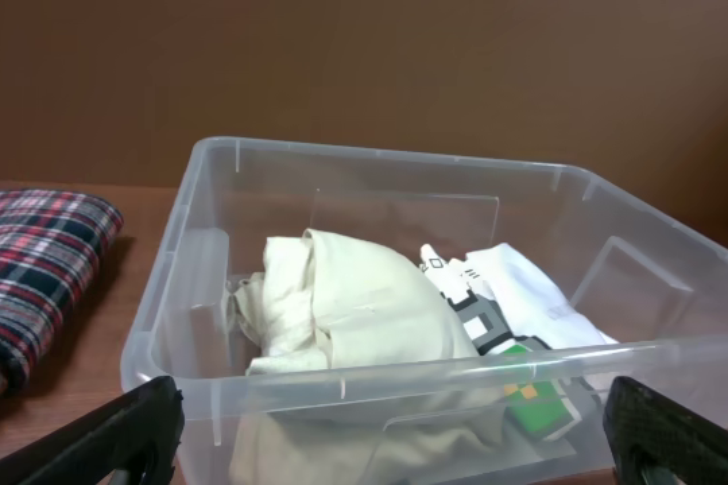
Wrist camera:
The distance separating the container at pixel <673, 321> from the fingertips is 0.354 metres.
The approach depth from the fingertips to the cream garment at pixel <352, 310> is about 0.171 metres.
Depth-wise, along the approach, the plaid lies in front of the fingers by 0.239 metres.
The left/right gap between the gripper fingers and the plaid measures 0.282 metres to the left.
The sideways correction needed to align the end effector with the cream garment at pixel <352, 310> is 0.030 metres to the left.
